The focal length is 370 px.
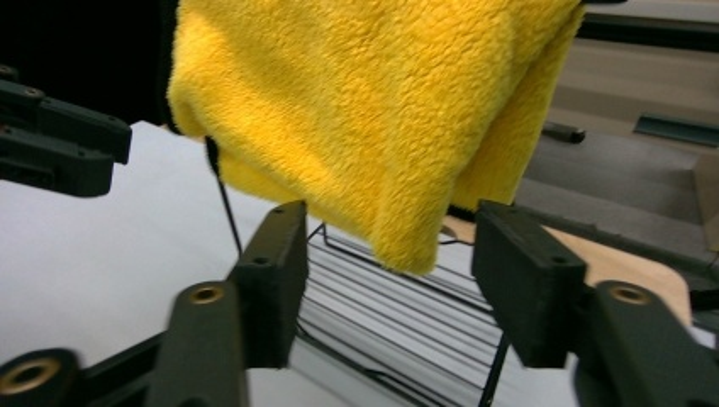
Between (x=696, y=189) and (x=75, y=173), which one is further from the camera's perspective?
(x=696, y=189)

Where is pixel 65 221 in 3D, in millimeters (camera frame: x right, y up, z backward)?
(-351, -20, -437)

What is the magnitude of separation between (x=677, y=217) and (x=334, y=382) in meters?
1.561

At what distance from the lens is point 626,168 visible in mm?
1571

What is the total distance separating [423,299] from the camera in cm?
34.2

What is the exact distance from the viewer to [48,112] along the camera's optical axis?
18.0 cm

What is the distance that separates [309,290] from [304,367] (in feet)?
0.251

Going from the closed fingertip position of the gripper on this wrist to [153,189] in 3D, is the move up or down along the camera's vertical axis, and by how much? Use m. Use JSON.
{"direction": "up", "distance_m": 0.029}

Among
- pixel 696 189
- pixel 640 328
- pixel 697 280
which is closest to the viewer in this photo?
pixel 640 328

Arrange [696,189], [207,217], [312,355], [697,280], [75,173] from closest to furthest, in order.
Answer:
[75,173] < [312,355] < [207,217] < [697,280] < [696,189]

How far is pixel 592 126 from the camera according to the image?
119.9 centimetres

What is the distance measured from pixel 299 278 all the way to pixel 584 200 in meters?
1.586

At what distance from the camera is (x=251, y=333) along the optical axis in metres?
0.074

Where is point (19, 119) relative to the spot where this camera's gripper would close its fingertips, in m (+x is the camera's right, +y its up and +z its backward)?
(-0.180, 0.051, -0.072)

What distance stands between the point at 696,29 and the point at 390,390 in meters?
0.914

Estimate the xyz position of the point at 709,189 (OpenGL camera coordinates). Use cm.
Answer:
(128.3, 5.6, -133.3)

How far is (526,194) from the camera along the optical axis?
145.1cm

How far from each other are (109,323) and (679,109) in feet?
4.617

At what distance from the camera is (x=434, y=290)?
0.349m

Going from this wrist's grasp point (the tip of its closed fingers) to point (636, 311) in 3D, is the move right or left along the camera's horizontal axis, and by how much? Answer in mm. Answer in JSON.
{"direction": "right", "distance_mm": 38}

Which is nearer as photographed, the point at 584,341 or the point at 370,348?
the point at 584,341

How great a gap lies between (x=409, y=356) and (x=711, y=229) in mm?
1464

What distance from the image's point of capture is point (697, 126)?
104.9 cm

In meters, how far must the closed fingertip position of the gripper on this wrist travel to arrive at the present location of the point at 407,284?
0.256

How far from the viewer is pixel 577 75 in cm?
114.4

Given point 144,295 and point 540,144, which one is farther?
point 540,144

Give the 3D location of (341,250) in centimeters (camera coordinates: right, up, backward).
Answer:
(-1.7, -4.8, -39.1)
